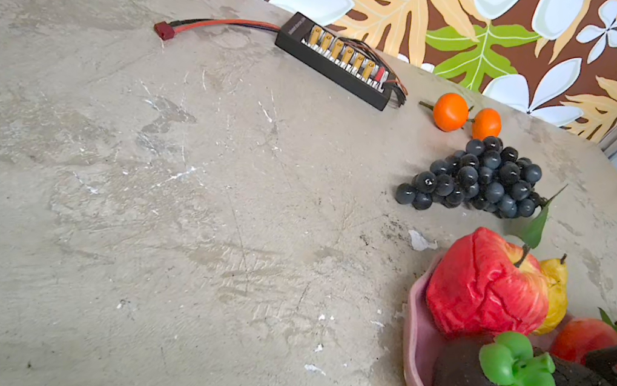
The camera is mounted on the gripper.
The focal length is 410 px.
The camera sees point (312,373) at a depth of 23 cm.
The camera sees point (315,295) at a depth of 27 cm.
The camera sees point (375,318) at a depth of 27 cm.
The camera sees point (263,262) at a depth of 27 cm.
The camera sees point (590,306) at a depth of 39 cm.
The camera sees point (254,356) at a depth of 22 cm.
